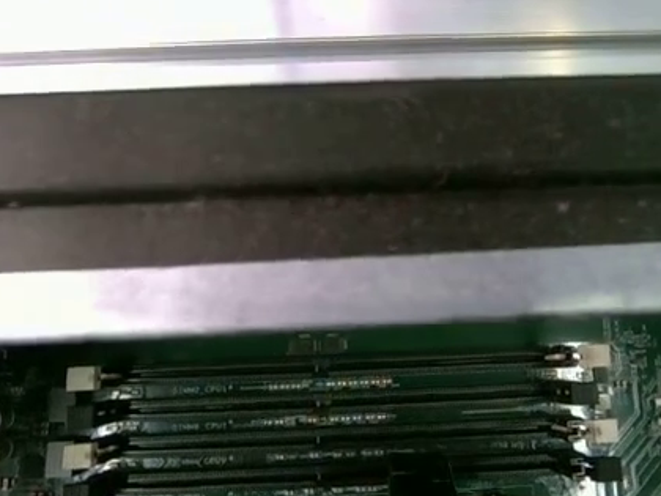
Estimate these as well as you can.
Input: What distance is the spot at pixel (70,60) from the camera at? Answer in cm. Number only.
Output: 23.5
